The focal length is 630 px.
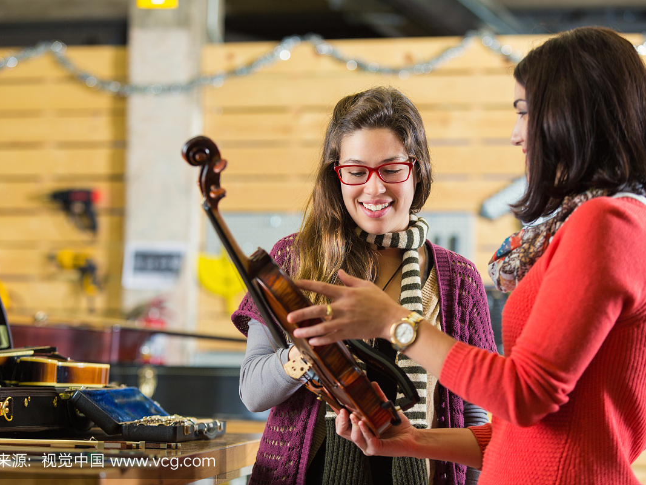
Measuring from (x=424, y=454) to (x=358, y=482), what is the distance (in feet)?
0.64

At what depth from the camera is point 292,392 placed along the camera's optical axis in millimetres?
1228

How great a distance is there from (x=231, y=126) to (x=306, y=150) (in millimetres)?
533

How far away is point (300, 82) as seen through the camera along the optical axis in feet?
13.6

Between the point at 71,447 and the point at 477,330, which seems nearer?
the point at 71,447

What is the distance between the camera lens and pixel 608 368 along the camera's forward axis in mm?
863

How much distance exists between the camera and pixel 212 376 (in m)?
2.86

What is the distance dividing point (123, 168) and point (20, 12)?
61.6 inches

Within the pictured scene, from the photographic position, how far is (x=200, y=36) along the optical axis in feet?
13.9

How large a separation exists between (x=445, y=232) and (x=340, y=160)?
2681mm

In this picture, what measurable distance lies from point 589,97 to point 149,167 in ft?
11.7

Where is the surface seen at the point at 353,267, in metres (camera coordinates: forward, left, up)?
(1.36, -0.07, -0.05)

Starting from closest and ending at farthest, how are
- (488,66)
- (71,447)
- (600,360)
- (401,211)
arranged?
(600,360) < (71,447) < (401,211) < (488,66)

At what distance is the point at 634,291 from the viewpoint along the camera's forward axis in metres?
0.82

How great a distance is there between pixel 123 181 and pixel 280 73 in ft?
4.29

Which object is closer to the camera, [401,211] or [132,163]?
[401,211]

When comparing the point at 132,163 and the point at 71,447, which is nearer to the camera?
the point at 71,447

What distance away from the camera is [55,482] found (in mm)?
980

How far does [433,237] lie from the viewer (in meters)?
3.90

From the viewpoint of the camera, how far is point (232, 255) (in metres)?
0.88

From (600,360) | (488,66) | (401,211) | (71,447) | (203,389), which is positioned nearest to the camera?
(600,360)

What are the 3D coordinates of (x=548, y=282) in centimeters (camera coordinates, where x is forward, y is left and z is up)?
(84, -30, -5)

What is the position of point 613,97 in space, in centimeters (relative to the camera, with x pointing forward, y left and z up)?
(88, -40, 20)
